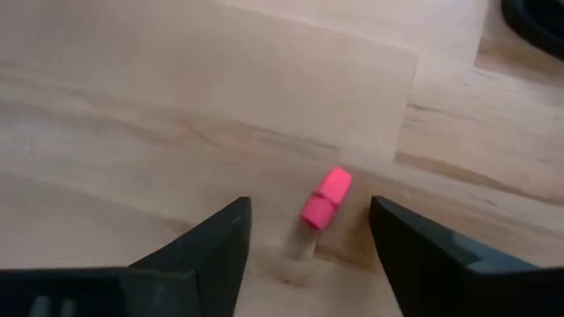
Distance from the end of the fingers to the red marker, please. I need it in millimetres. 6 mm
